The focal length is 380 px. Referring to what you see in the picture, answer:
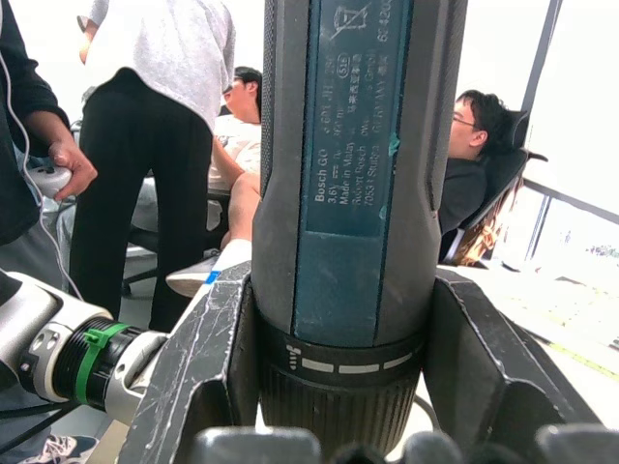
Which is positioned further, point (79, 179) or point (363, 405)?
point (79, 179)

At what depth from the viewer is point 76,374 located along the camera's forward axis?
24.4cm

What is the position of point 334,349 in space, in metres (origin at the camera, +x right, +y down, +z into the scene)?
(0.004, 0.021, 0.068)

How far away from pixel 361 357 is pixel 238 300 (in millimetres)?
25

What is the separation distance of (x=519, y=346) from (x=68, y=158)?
759mm

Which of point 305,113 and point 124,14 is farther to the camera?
point 124,14

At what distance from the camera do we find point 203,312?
0.224 ft

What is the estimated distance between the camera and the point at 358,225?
0.06m

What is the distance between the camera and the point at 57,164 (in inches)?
25.43

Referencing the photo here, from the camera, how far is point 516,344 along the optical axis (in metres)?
0.06

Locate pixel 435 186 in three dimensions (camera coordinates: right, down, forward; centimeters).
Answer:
(2.2, -0.8, 6.6)

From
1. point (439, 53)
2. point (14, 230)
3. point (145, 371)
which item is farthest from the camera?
point (14, 230)

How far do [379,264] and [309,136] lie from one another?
0.02 meters

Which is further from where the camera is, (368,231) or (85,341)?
(85,341)

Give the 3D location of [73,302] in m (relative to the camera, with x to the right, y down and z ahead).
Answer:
(-0.176, 0.053, 0.279)

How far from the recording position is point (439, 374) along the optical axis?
0.07m

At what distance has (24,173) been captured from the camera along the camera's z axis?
23.49 inches

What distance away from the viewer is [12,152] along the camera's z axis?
0.57m

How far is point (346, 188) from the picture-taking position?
0.202 ft

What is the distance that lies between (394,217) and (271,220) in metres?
0.02

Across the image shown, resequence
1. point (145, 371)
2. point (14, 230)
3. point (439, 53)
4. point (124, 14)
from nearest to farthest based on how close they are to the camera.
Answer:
point (439, 53)
point (145, 371)
point (14, 230)
point (124, 14)

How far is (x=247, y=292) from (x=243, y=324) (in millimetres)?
10

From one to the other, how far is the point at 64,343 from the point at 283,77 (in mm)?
263
